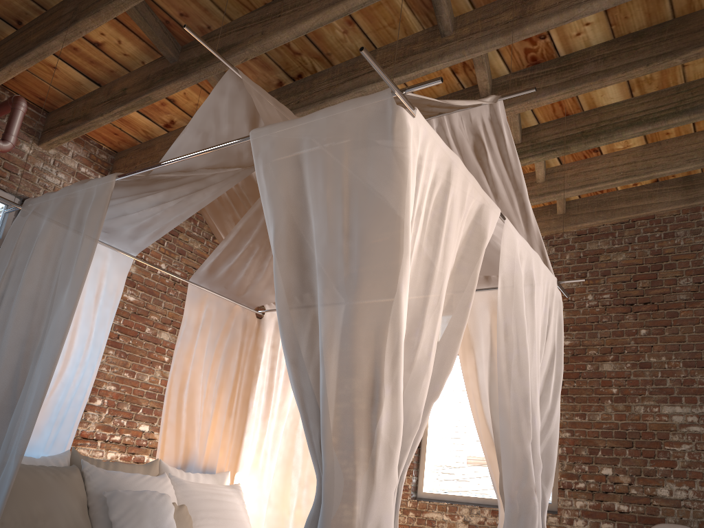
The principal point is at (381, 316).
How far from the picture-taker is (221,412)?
13.7ft

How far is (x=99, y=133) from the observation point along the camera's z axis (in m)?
4.78

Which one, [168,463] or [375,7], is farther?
[168,463]

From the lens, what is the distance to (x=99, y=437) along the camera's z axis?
15.6 ft

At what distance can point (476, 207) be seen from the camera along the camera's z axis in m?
2.44

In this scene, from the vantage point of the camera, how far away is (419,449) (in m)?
5.53

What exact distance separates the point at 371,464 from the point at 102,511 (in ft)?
6.61

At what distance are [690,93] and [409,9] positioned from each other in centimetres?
187

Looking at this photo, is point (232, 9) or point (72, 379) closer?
point (72, 379)

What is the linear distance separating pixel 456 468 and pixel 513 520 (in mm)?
2499

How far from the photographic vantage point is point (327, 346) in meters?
1.78

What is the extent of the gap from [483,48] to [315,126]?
1693 millimetres

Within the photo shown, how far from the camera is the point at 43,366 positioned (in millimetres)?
2442

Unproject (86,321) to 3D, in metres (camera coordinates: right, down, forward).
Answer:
(-1.63, 0.03, 3.35)

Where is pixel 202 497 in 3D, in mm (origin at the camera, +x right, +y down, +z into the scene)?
(-1074, 1086, 3639)

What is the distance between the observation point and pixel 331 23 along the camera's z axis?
3.57m

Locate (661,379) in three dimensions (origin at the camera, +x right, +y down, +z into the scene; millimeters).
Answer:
(2104, 473, 4572)

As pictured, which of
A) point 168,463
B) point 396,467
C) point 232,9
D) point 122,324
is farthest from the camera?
point 122,324

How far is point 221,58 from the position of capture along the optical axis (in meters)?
2.67

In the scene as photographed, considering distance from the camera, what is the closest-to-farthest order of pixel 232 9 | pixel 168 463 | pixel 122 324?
pixel 232 9 → pixel 168 463 → pixel 122 324

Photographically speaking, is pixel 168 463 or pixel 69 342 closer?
pixel 69 342

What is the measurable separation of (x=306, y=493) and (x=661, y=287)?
3131 mm

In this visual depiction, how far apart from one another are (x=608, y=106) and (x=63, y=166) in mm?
4014
